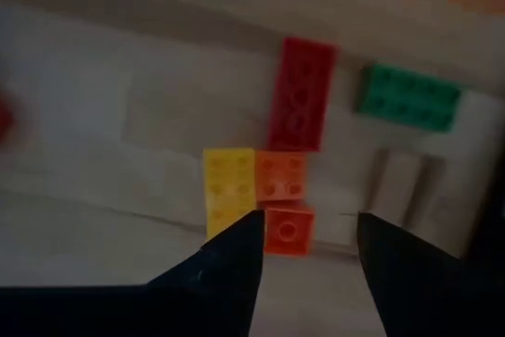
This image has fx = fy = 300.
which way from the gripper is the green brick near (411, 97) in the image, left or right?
right

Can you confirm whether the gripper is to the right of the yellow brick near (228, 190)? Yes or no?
yes

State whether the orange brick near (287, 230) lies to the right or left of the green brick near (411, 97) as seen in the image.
left

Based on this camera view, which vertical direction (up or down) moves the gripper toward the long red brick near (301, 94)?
up

